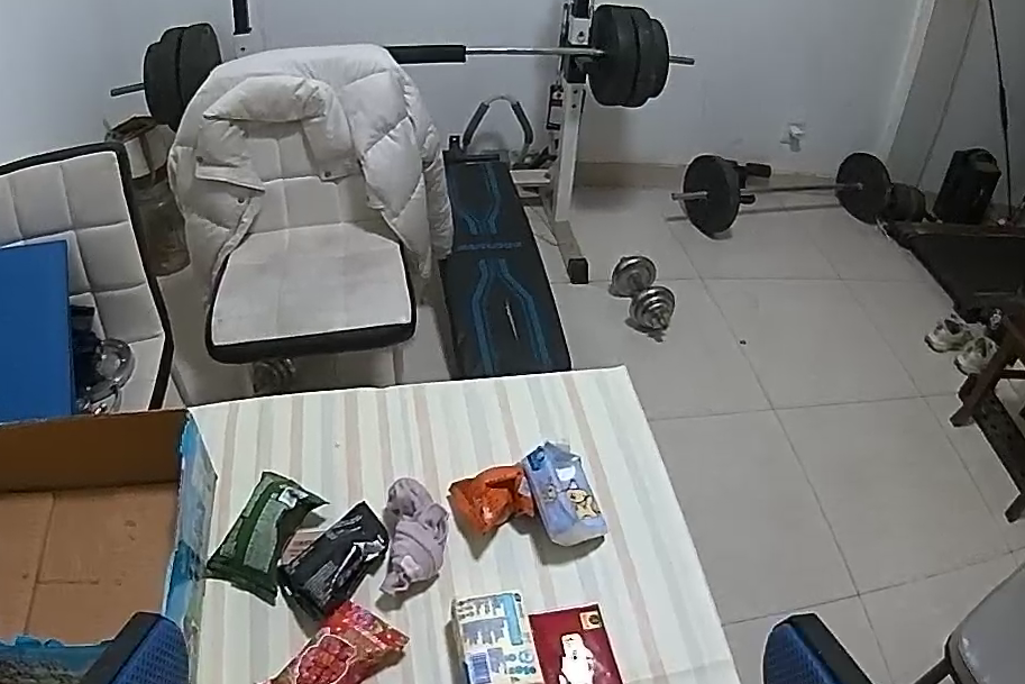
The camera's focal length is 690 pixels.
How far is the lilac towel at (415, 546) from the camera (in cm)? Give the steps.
Physical span: about 9.6 cm
Edge pixels: (413, 584), (419, 482)
Span in pixels = sqrt((419 - 413)^2 + (584 - 482)^2) = 102 px
Distance from the camera = focal length * physical span / span in pixels = 690 * 9.6 / 102 = 64.9 cm
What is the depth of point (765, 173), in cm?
237.1
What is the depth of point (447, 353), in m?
1.843
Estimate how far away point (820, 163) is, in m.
2.405
